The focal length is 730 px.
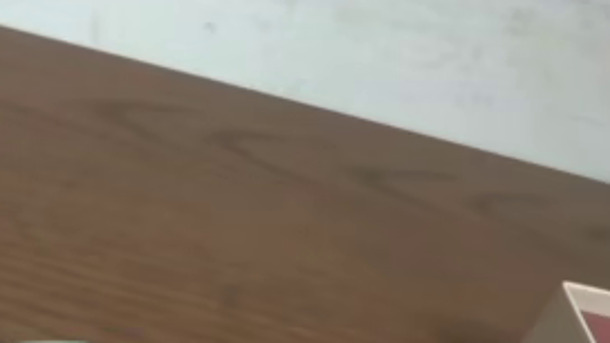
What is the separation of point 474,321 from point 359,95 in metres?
0.255

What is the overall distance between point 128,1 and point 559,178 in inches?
15.99

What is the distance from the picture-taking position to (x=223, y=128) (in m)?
0.553

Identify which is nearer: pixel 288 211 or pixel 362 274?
pixel 362 274

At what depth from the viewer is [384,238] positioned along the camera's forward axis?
1.623 feet

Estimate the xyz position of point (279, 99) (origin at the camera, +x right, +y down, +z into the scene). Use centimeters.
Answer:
(-2.4, -6.0, 63.0)

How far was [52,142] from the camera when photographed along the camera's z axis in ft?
1.508

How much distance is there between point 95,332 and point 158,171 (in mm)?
159

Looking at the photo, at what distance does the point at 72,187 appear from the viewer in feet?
1.391

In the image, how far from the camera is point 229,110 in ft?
1.910

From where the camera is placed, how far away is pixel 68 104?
0.506 m

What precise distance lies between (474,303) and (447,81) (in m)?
0.240

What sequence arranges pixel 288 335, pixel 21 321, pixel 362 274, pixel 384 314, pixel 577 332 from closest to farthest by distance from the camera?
pixel 577 332 < pixel 21 321 < pixel 288 335 < pixel 384 314 < pixel 362 274

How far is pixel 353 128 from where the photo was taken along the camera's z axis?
630 millimetres

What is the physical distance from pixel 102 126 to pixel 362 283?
0.208 metres

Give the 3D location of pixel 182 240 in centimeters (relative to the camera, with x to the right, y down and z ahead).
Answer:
(-7.2, 4.0, 41.7)

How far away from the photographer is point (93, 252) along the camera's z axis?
0.380 metres

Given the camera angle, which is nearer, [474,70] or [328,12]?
[328,12]

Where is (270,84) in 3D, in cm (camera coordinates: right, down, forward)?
(-3.2, -7.3, 62.8)

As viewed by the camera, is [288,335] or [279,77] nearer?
[288,335]

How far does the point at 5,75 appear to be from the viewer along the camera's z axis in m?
0.514

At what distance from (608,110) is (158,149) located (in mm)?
404

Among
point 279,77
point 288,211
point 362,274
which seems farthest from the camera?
point 279,77
